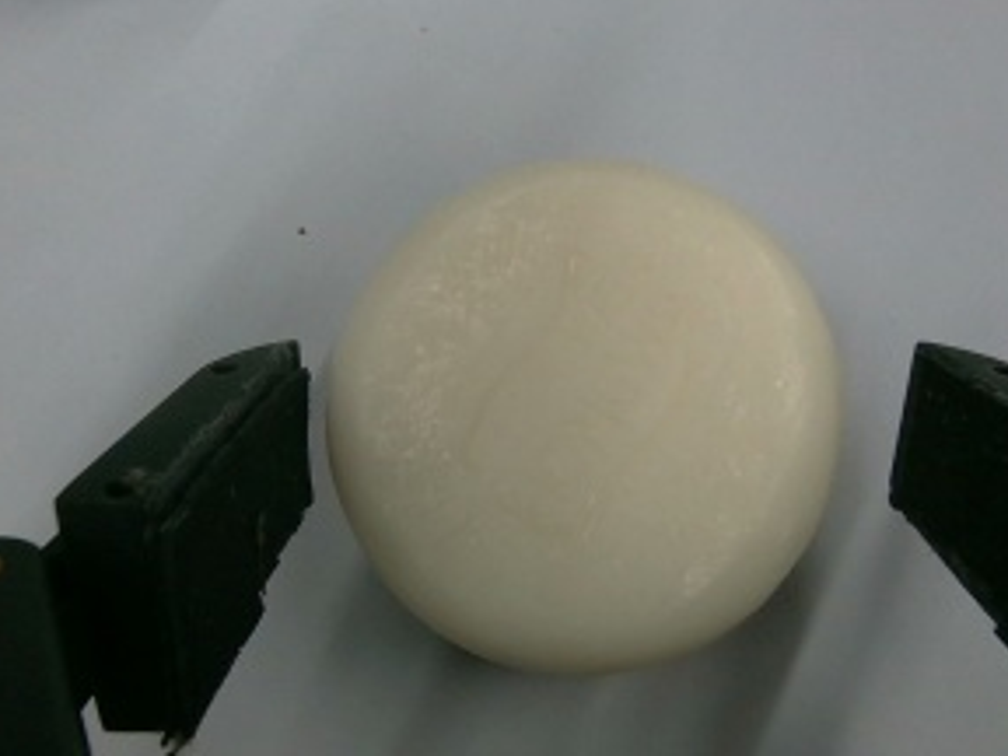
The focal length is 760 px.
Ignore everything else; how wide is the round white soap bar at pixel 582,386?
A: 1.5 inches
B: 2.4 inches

B: 2.4 inches

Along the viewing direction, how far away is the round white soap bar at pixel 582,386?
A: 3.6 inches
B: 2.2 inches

A: 3.6 inches

